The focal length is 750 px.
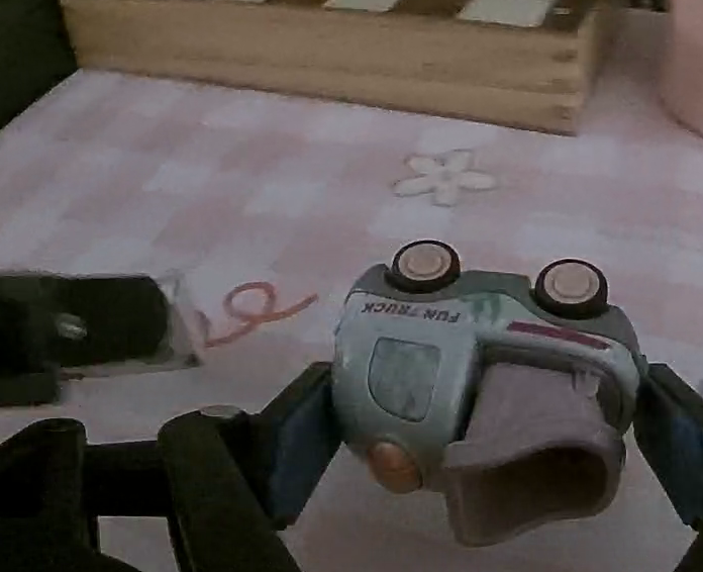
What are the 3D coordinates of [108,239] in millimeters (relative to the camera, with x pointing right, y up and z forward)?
(-97, 17, 291)

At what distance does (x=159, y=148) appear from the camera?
33.5 centimetres

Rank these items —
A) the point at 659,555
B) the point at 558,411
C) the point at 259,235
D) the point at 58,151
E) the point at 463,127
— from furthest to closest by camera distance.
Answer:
1. the point at 58,151
2. the point at 463,127
3. the point at 259,235
4. the point at 659,555
5. the point at 558,411

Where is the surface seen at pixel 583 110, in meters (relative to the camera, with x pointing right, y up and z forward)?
(0.097, 0.073, 0.301)

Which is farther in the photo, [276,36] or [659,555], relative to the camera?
[276,36]

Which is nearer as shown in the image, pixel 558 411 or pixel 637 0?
pixel 558 411

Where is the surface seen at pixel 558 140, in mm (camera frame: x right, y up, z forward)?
(84, 59, 298)

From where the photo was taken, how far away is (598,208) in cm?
26.5

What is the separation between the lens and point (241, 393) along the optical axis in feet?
0.746

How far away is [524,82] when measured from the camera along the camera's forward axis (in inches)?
11.43

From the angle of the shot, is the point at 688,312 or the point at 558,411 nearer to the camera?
the point at 558,411

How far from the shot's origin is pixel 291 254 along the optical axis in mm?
270

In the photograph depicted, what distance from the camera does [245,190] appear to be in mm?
302

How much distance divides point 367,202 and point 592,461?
18.5 cm

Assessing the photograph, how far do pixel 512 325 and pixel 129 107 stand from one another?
29.9 cm

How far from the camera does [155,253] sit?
28.1cm

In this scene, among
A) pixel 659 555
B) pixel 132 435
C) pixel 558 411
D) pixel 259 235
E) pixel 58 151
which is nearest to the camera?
pixel 558 411

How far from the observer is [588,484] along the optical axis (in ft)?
0.380

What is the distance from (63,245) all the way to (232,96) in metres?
0.117

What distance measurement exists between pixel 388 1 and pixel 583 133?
4.01 inches

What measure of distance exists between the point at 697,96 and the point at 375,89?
0.139m

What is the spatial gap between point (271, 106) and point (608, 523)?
24.5 centimetres

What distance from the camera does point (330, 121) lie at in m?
0.329
